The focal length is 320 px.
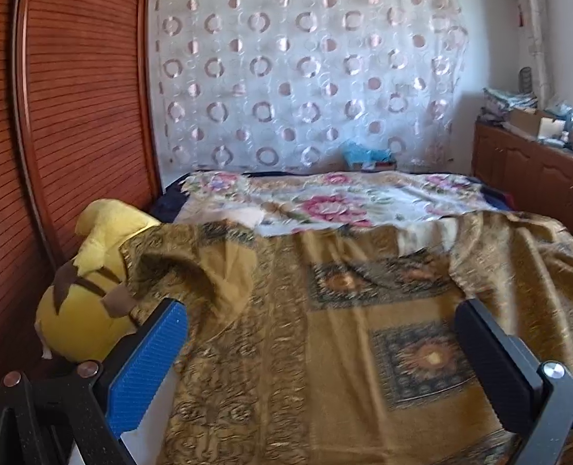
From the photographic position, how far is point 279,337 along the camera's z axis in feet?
1.020

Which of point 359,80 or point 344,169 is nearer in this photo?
point 359,80

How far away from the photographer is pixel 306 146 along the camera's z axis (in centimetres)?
213.6

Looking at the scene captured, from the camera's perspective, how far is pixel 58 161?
679mm

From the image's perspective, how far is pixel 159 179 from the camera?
1.350 m

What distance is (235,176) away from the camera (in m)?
1.516

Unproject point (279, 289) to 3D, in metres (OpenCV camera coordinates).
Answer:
(-0.009, 0.068, 0.375)

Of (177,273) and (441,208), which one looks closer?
(177,273)

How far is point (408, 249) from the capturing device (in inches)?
16.87

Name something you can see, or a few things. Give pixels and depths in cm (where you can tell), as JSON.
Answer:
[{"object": "yellow plush toy", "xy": [89, 295], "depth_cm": 46.4}, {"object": "mustard-gold patterned garment", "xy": [327, 356], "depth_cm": 28.6}, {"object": "wooden wardrobe", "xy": [18, 151]}, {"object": "floral bedspread", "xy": [337, 203], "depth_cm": 127.1}]

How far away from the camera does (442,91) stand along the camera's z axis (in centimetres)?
186.0

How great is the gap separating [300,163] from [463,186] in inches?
45.33

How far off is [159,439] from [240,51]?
2140 mm

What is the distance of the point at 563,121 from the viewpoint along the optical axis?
4.132 ft

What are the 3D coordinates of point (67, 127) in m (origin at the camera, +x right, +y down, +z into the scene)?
(-0.626, -0.279, 0.702)

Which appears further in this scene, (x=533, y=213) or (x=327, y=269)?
(x=533, y=213)

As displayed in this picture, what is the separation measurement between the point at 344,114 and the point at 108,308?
1.991 meters

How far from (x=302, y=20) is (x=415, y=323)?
2059mm
